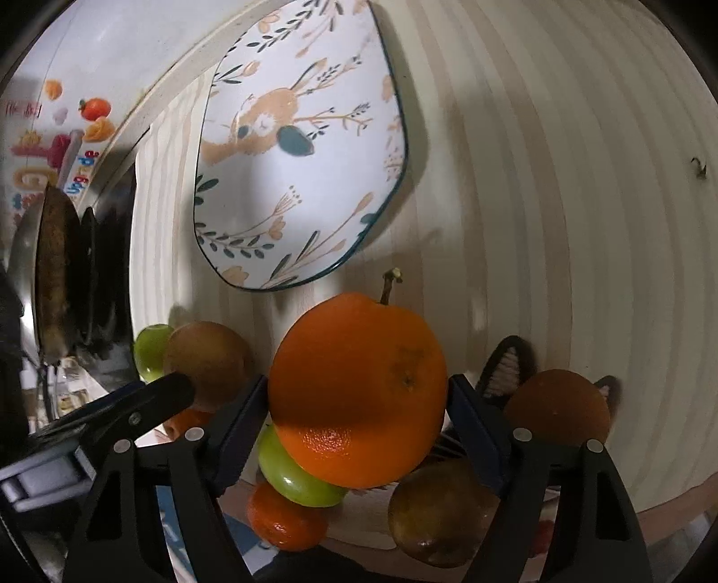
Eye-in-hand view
Prompt: What's the distance from my viewpoint to the spot at pixel <526, 446>, in millimeters? Just the number.
Response: 60

Prompt: distance camera the spot at pixel <378, 458>
Give it in millimeters. Just the number.
Response: 86

Prompt: How much farther away does the spot at pixel <342, 189> sit than the spot at pixel <528, 291>, in millimeters? Just the number.
Response: 27

Prompt: camera distance: the spot at pixel <146, 388> less than the spot at pixel <336, 153>? Write 1 for yes and 0 for no.
Response: 1

Prompt: Depth to the spot at pixel <259, 74>, please. Give it in millimeters. Just the number.
Response: 171

Prompt: What is the distance between the spot at pixel <528, 291> and the spot at pixel <336, 153>, measured point to point, in millimeters? Just the number.
Response: 133

Prompt: How far do you reckon the spot at pixel <378, 458> is from the spot at pixel <526, 446>, in millimeters? Just the number.
Response: 49

